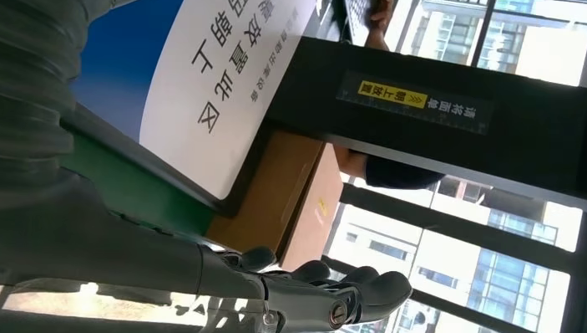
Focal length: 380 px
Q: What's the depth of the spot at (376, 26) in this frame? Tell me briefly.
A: Looks like 909 millimeters.
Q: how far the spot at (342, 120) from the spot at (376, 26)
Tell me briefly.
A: roughly 512 millimeters
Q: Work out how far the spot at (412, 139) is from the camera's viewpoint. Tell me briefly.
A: Depth: 469 millimeters.
